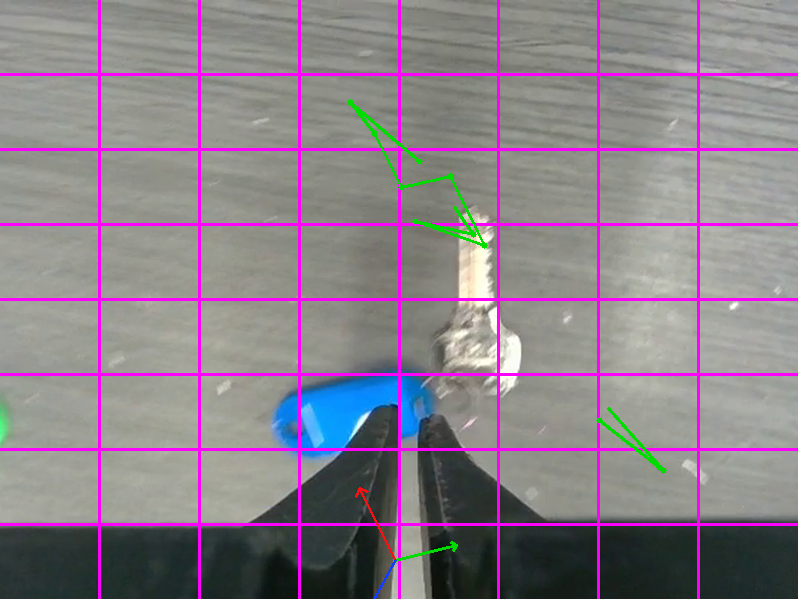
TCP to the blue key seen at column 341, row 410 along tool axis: 2.2 cm.
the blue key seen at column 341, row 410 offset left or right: Left 1.9 cm.
